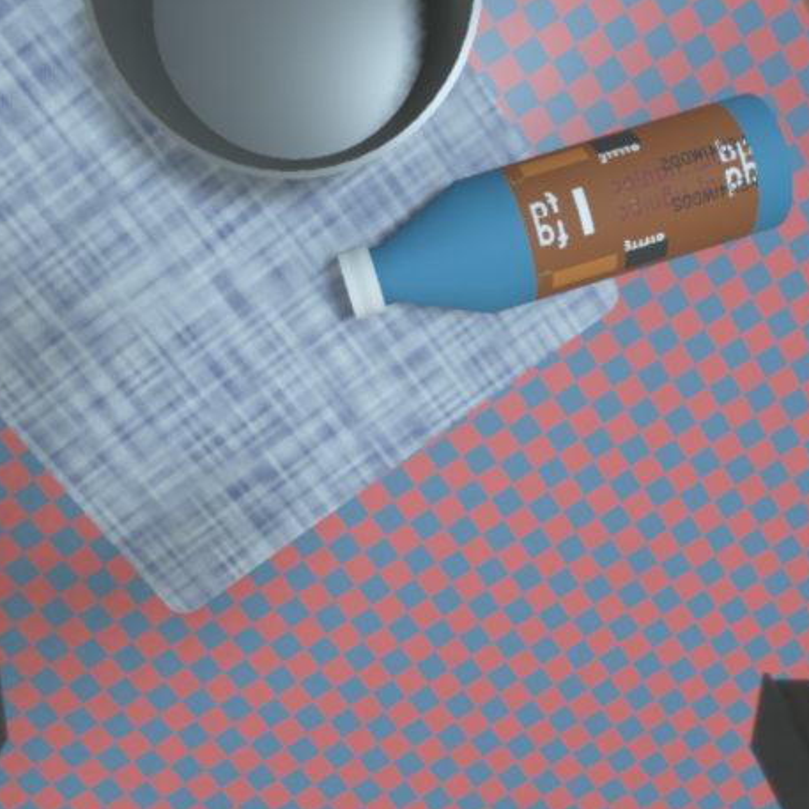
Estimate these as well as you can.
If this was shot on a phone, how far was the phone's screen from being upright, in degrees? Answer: 75 deg.
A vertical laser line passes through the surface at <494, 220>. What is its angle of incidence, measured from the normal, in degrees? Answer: 23 deg.
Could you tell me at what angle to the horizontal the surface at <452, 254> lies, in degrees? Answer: 25 deg.
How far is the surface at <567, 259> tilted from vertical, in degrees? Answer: 65 deg.
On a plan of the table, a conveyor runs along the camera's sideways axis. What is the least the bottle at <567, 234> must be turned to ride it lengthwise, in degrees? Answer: 16 deg.
